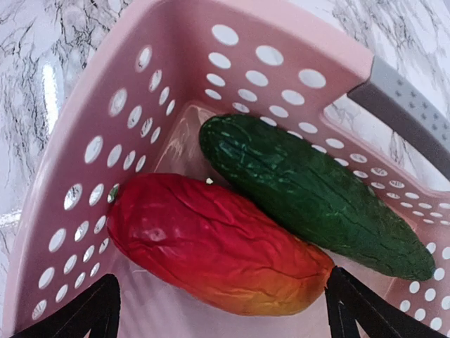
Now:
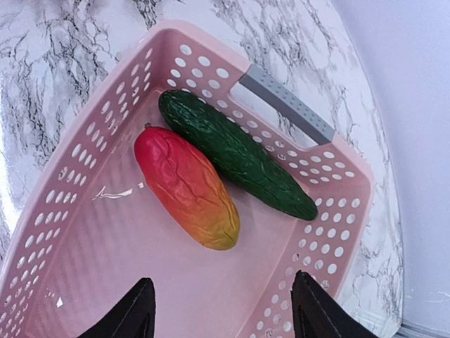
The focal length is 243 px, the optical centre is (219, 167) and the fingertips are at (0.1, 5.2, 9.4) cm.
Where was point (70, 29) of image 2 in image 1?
[87, 8]
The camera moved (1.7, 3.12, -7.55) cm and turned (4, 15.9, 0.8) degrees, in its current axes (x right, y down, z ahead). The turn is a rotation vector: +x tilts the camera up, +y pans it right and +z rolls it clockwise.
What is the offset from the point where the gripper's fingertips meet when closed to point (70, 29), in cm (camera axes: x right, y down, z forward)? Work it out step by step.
Match in image 1: (87, 8)
Lens distortion: too large to triangulate
Depth by eye ≈ 18.3 cm
Right of the camera ≈ -14.8 cm
Down from the camera ≈ -13.6 cm
From the fingertips = (right, down, depth) - fingertips = (-14.8, -13.6, 18.3) - (0.1, 5.2, 9.4) = (-14.9, -18.8, 8.9) cm
Between the fingers? no
